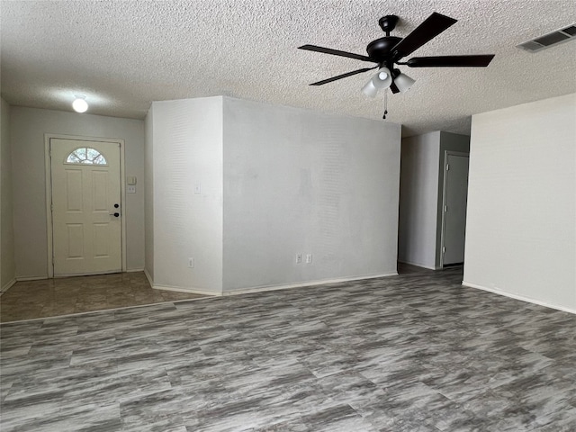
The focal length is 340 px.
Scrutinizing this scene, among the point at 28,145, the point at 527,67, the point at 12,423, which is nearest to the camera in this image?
the point at 12,423

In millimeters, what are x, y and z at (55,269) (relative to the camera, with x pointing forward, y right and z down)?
(5148, -3543, 815)

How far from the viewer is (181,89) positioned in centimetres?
397

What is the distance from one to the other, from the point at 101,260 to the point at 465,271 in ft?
18.7

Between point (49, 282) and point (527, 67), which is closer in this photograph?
point (527, 67)

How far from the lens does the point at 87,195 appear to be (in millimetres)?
5297

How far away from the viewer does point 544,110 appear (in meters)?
4.12

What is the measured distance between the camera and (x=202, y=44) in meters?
2.77

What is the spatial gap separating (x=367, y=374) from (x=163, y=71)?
3320 millimetres

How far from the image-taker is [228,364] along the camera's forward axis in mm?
2607

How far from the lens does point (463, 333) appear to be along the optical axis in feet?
10.6

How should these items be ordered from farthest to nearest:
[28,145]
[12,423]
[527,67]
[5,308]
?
[28,145]
[5,308]
[527,67]
[12,423]

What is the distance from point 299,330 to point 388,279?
2621 millimetres

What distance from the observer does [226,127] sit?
429cm

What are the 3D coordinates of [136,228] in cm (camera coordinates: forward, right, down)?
(561, -252, 20)

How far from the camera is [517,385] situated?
2352mm

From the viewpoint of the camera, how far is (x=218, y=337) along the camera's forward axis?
3080 mm

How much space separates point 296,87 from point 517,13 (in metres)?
2.15

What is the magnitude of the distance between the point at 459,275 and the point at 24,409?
5.80 m

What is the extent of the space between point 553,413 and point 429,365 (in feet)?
2.49

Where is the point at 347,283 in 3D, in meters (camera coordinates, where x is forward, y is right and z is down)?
(5.15, 0.91, 1.02)

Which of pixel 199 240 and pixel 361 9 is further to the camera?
pixel 199 240

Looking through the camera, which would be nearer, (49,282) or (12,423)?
(12,423)
